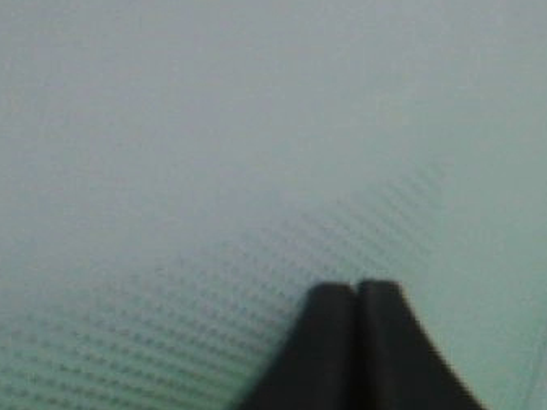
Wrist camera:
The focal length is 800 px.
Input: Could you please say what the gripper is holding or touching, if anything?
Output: The gripper doesn't appear to be holding anything, and it isn't clear whether it is touching the surface.
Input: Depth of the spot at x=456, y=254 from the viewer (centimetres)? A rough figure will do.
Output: Approx. 14 cm.
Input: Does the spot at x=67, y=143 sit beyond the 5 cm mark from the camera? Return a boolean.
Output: True
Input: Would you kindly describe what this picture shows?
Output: A blurry close-up shows a pale grey-green surface, partly covered in rows of small dots, with dark gripper fingers at the bottom edge.
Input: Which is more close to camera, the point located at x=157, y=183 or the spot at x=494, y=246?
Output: The point located at x=157, y=183.
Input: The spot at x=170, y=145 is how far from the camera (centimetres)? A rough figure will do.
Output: Approx. 9 cm.
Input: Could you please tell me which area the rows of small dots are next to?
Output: a plain, pale grey area
